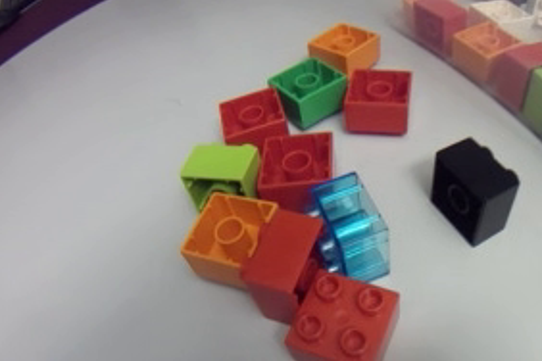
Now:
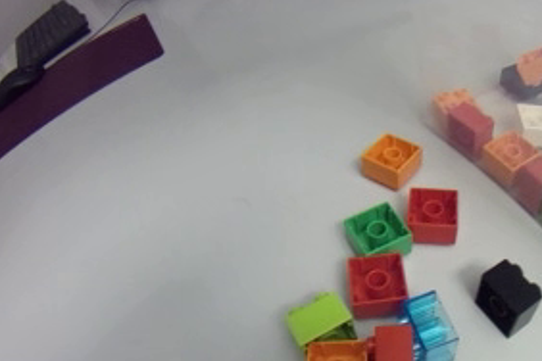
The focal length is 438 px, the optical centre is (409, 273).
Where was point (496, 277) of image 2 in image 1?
[456, 157]
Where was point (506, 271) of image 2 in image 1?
[470, 151]
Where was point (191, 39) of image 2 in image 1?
out of view
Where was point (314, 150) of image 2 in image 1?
[262, 51]
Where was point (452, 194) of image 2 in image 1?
[405, 76]
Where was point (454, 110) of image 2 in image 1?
[421, 0]
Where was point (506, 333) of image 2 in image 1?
[470, 238]
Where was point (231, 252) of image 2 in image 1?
[149, 151]
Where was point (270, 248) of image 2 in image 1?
[190, 144]
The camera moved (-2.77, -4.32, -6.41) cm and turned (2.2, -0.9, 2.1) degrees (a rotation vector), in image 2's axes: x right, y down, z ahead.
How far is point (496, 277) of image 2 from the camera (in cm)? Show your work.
Match in image 1: (456, 157)
Lens distortion: small
Without the rotation = (456, 157) rotated by (-2.2, 0.9, -2.1) degrees = (459, 173)
Disparity in y = 173 - 277 = -104 px
Pixels from centre = 173 - 273 = -100 px
Depth = (focal length · move down - pixels from centre · move ahead) / disparity = (438 · (-4.32) - (-100) · (-6.41)) / (-104) = (-1892.16 - 641) / (-104) = -2533.16 / (-104) = 24.4 cm
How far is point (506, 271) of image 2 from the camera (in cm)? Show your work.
Match in image 1: (470, 151)
Lens distortion: small
Without the rotation = (470, 151) rotated by (-2.2, 0.9, -2.1) degrees = (472, 166)
Disparity in y = 166 - 271 = -105 px
Pixels from centre = 166 - 273 = -107 px
Depth = (focal length · move down - pixels from centre · move ahead) / disparity = (438 · (-4.32) - (-107) · (-6.41)) / (-105) = (-1892.16 - 685.87) / (-105) = -2578.03 / (-105) = 24.6 cm
